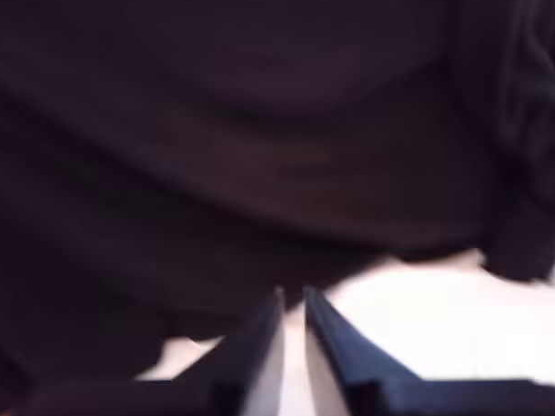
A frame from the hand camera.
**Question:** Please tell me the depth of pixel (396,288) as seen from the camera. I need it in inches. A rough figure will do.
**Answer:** 18 in.

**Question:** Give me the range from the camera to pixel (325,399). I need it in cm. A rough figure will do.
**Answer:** 10 cm.

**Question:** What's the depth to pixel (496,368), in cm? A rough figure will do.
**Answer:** 39 cm.

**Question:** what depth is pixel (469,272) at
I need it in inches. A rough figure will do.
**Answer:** 18 in.

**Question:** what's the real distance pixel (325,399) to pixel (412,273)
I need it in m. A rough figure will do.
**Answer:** 0.38 m.

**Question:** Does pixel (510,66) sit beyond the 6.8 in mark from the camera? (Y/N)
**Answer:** Y.

